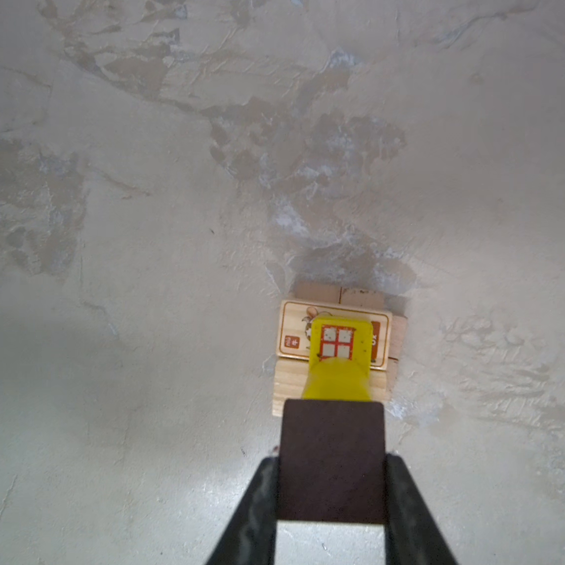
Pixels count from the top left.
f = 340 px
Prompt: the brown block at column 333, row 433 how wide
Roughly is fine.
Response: ~3 centimeters

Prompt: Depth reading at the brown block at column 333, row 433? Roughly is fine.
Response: ~10 centimeters

